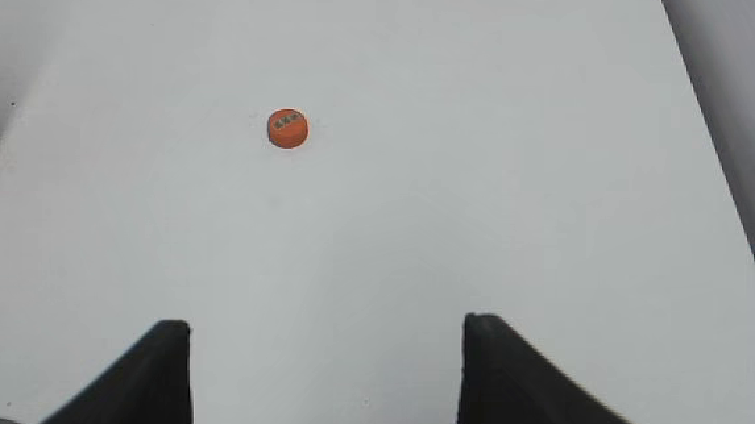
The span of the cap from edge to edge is 2.9cm.
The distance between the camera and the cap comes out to 45.9cm.
